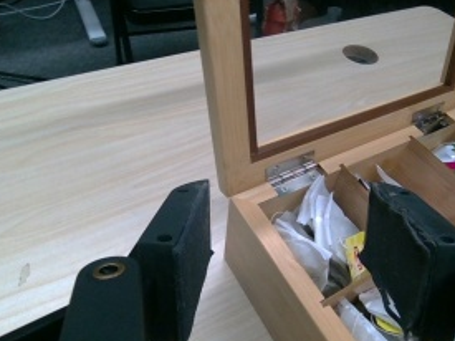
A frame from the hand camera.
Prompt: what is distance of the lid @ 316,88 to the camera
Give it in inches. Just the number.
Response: 9.0

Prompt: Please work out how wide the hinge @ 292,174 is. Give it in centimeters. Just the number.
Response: 1.8

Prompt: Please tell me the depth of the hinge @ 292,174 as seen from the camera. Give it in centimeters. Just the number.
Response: 23.0

